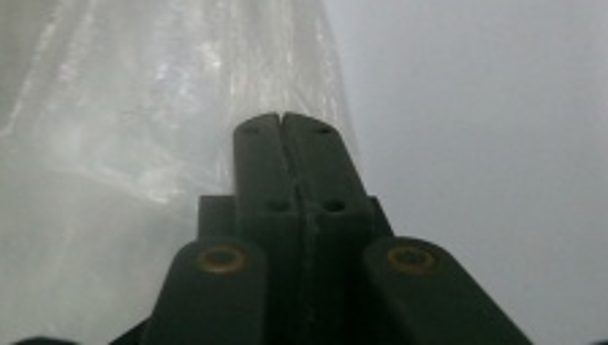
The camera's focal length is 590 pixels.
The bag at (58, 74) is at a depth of one hundred twenty-four millimetres.
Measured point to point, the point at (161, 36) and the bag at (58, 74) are twenty-five millimetres apart.
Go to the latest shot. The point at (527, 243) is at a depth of one hundred twenty-eight millimetres.
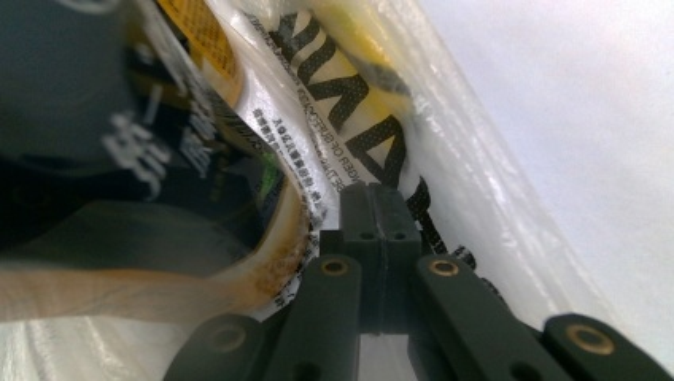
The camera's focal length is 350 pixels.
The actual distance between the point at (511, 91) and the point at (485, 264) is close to seventy millimetres.
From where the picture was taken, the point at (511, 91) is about one hundred twenty-seven millimetres away.
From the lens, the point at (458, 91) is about one hundred twelve millimetres away.
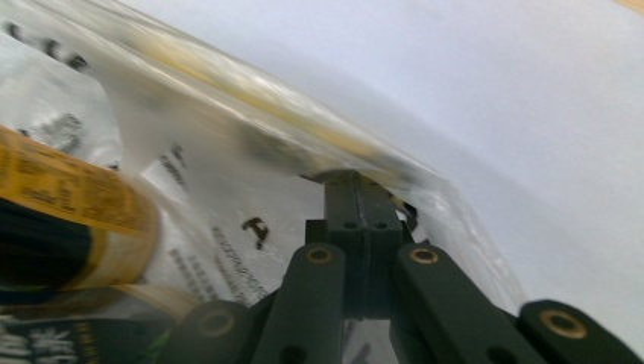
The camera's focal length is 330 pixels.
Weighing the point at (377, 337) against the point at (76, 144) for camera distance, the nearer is the point at (377, 337).
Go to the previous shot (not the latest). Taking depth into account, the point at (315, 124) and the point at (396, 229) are forty-nine millimetres apart.
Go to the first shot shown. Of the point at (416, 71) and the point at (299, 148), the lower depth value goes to the point at (299, 148).
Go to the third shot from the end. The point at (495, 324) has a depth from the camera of sixty-five millimetres.
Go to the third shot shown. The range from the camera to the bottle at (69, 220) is one hundred five millimetres.
